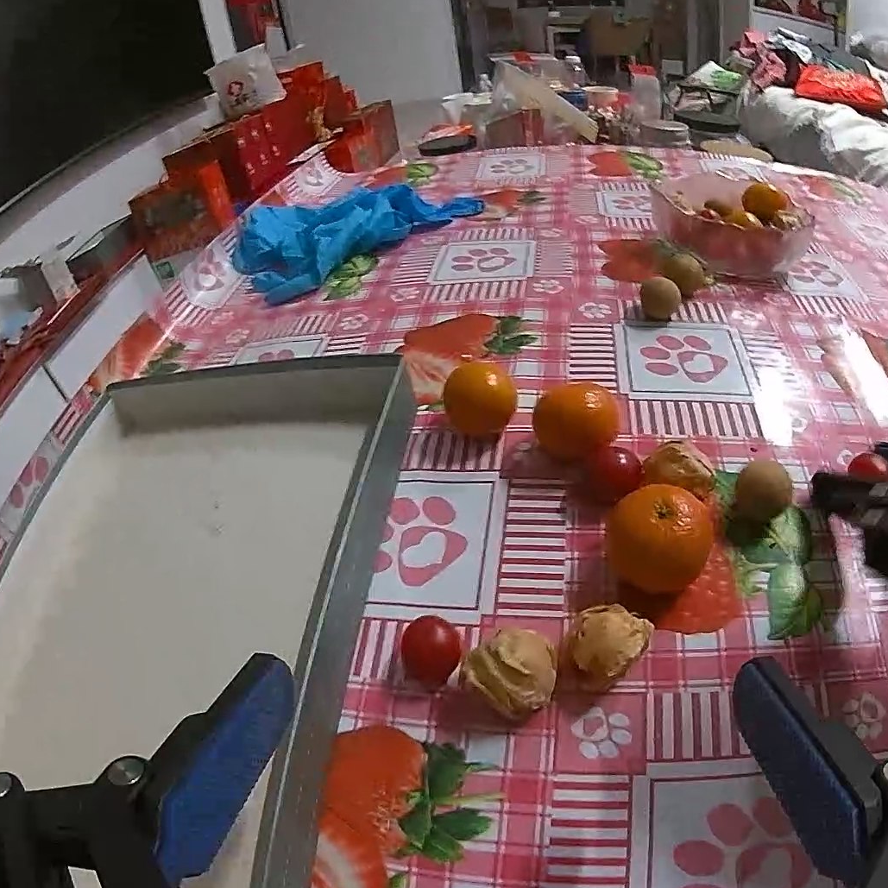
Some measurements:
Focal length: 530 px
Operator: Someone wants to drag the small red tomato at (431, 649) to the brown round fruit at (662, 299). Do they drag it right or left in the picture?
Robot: right
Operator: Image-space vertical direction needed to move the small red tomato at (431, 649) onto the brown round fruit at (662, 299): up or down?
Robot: up
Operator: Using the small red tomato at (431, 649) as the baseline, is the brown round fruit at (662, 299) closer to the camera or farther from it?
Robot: farther
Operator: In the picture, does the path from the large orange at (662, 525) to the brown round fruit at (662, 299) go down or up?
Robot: up
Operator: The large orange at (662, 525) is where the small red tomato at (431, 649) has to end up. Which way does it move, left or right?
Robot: right
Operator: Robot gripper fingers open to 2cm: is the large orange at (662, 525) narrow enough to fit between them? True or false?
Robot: false
